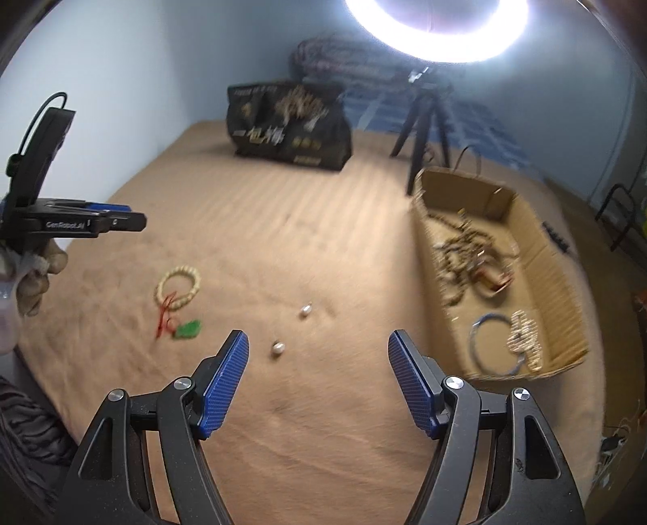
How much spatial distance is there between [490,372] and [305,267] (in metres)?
0.217

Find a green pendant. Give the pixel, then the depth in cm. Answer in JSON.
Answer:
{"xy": [188, 329], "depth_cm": 22.2}

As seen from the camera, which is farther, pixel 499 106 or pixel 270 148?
pixel 499 106

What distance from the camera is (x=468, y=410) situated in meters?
0.057

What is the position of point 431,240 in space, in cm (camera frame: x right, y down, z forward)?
(9.8, -2.4, 20.1)

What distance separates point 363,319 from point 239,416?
142 millimetres

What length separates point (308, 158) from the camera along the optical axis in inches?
15.10

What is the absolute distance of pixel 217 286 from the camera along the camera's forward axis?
10.00 inches

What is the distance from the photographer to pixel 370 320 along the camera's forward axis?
22.5 centimetres

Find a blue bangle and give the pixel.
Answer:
[491,343]

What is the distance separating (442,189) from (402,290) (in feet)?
0.524

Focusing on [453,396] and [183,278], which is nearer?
[453,396]

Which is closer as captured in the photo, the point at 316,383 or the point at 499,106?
the point at 316,383

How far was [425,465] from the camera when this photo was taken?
13.9 centimetres

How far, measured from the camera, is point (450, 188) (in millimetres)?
290

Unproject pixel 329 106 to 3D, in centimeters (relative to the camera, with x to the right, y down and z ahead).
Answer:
(1.6, -24.4, 31.6)

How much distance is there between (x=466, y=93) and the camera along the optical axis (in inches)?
39.30

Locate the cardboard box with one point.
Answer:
(562, 335)

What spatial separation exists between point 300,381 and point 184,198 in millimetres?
341

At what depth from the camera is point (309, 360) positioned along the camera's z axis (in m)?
0.204
